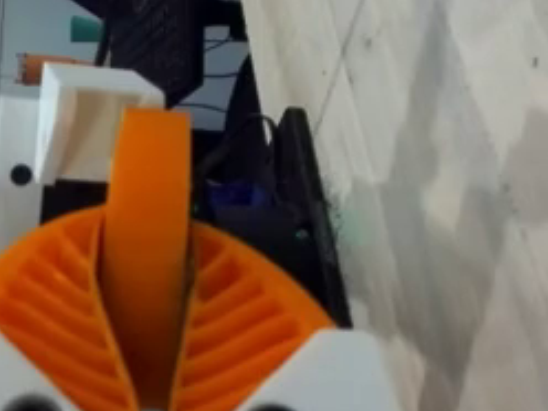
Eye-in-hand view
How much distance separates the camera from the thin orange blade at 149,197? In mm, please. It's roughly 159 mm from the lens.
The spot at 5,34 further away than the spot at 182,29? yes
Nearer to camera: the spot at 135,239, or the spot at 204,374? Should be the spot at 204,374.
how far between the spot at 458,288 and the thin orange blade at 149,197
In mm, please. About 237 mm apart.
